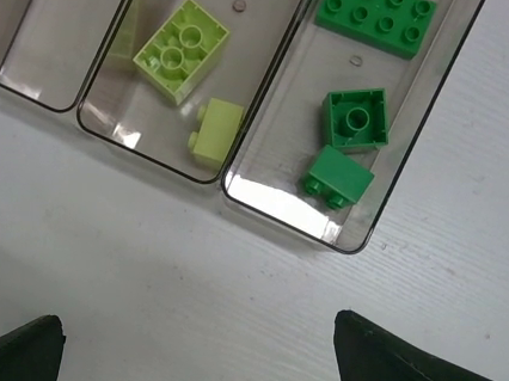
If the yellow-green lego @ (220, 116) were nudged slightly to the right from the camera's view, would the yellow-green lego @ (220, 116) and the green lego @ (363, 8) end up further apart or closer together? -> closer together
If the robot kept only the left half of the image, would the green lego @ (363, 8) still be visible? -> no
